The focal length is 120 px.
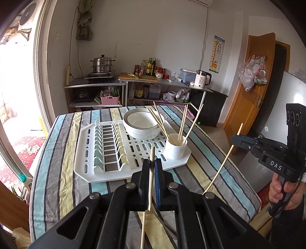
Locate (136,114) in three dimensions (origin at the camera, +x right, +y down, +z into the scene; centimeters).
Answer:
(-6.0, -7.1, 46.4)

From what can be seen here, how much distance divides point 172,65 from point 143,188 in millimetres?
1795

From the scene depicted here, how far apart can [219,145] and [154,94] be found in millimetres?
1276

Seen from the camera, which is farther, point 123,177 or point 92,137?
point 92,137

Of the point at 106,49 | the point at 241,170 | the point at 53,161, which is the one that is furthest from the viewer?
the point at 106,49

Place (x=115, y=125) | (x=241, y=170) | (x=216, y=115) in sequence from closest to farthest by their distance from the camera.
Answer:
(x=115, y=125)
(x=241, y=170)
(x=216, y=115)

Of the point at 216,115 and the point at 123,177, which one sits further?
the point at 216,115

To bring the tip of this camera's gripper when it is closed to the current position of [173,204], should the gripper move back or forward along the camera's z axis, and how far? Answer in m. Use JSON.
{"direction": "back", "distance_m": 0.065}

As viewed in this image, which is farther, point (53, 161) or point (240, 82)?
point (240, 82)

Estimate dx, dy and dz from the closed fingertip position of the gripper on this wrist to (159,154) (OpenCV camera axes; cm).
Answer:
(2.7, 4.2, 26.5)

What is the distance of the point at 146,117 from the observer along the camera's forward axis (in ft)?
1.551

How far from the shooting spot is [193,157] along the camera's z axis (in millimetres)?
415

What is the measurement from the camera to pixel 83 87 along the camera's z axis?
46.55 inches

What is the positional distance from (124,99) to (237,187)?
51.17 inches

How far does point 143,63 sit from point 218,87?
56.90 inches

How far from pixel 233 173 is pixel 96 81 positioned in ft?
4.546

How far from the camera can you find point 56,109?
2.992 feet

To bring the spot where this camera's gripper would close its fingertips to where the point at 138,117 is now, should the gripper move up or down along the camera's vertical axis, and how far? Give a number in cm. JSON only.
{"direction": "up", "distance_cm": 9.1}

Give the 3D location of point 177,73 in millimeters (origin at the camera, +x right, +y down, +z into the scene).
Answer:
(398, -887, 1604)

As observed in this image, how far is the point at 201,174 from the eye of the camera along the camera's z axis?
0.351m

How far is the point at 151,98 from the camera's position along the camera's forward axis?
5.446ft

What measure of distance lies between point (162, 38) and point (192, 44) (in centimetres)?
48.2

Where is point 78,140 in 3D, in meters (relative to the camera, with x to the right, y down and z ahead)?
(-0.269, 0.032, 0.376)

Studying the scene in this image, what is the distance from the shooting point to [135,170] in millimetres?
331

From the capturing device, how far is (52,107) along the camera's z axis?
84.7cm

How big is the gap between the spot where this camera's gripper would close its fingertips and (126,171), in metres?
0.217

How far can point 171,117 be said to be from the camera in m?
0.633
